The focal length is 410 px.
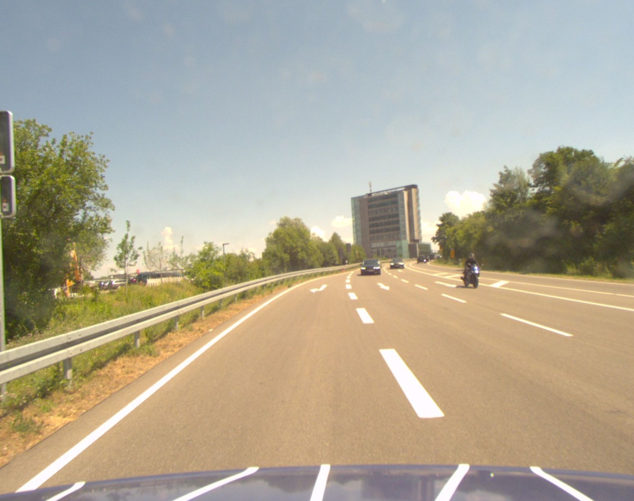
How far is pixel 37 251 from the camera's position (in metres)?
13.5

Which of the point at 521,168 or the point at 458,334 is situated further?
the point at 521,168

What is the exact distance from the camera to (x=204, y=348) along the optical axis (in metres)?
8.21

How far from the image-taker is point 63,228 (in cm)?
1639

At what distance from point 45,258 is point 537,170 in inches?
1514

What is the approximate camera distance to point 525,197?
37.2 meters

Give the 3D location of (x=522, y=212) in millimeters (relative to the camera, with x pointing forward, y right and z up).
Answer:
(38882, 19761, 3533)

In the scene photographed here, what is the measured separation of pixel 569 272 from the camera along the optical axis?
27507 mm

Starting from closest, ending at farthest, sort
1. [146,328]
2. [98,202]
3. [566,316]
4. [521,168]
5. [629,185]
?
[146,328]
[566,316]
[98,202]
[629,185]
[521,168]

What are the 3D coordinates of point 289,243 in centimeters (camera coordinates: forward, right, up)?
(6425, -418, 106)

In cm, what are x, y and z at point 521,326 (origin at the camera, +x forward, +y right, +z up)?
(909, 463, -173)

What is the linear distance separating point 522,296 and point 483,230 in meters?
39.6

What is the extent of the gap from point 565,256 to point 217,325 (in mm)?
29173

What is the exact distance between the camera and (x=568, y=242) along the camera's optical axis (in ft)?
98.7

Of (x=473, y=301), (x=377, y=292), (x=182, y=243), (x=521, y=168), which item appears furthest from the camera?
(x=521, y=168)

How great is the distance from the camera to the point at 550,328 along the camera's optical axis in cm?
871

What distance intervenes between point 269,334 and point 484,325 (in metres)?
4.99

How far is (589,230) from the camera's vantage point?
2879 centimetres

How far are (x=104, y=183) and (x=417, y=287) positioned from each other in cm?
1521

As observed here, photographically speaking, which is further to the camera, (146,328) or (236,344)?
(236,344)

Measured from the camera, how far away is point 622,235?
24501 millimetres

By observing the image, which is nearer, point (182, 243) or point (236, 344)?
point (236, 344)

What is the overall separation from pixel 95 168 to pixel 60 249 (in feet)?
10.4
